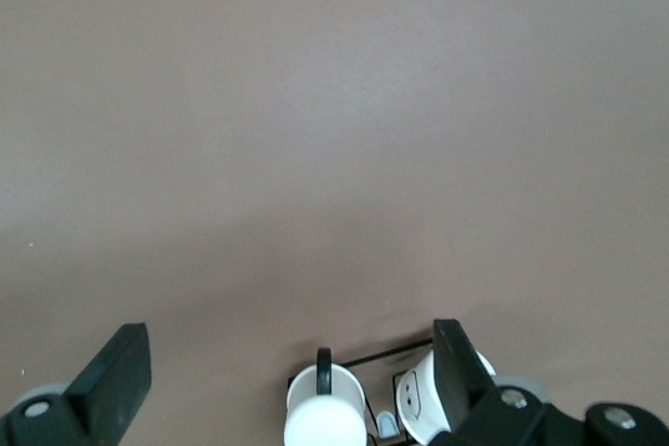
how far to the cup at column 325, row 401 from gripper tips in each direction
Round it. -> The displacement from the fingertips to the cup at column 325, row 401 in the end-effector frame is 2 cm right, 24 cm down and 32 cm forward.
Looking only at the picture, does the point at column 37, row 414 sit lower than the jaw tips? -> Yes.
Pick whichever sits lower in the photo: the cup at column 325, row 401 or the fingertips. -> The cup at column 325, row 401 is lower in the photo.
